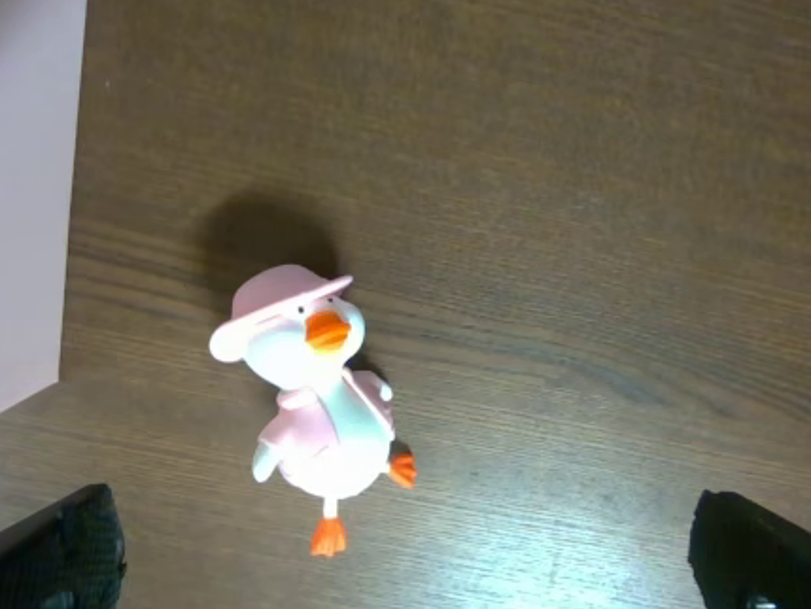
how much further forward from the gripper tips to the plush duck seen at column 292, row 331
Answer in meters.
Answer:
0.145 meters
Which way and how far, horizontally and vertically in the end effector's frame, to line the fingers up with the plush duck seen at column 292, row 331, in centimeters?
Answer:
5.0 centimeters left, 4.4 centimeters down
